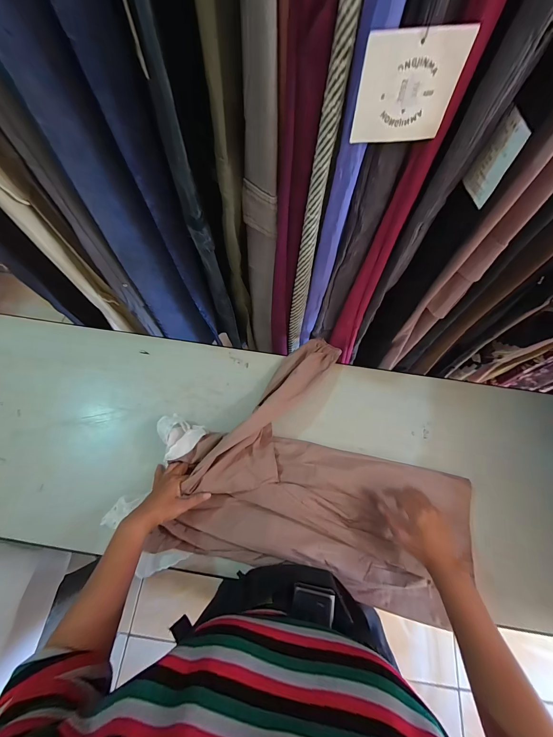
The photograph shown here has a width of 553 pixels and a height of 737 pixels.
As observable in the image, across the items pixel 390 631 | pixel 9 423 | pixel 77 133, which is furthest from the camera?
pixel 390 631

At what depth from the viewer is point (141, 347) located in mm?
660

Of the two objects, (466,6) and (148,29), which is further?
(148,29)

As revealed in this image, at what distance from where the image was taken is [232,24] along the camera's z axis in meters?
0.28

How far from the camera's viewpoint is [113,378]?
25.14 inches

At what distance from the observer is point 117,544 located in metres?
0.40

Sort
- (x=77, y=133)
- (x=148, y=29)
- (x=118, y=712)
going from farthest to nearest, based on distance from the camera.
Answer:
(x=77, y=133) → (x=148, y=29) → (x=118, y=712)

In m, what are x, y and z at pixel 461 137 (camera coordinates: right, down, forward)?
(0.202, -0.252, 0.304)

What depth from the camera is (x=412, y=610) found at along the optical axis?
468 millimetres

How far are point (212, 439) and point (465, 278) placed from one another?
1.765 ft

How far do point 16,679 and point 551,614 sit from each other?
2.576 feet

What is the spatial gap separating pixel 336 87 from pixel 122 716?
559 millimetres

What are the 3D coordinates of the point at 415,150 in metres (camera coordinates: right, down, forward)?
(0.164, -0.259, 0.331)

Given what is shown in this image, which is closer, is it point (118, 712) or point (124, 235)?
point (118, 712)

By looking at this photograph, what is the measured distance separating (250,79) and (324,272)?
0.27 m

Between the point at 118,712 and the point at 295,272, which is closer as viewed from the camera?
the point at 118,712

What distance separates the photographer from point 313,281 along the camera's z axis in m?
0.52

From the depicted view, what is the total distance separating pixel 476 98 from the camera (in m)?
0.28

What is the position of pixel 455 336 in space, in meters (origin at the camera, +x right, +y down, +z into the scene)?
(0.386, -0.068, 0.603)

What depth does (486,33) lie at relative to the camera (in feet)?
0.80

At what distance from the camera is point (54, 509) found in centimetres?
55.2

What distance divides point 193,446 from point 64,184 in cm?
48.0

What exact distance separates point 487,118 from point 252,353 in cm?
52.5
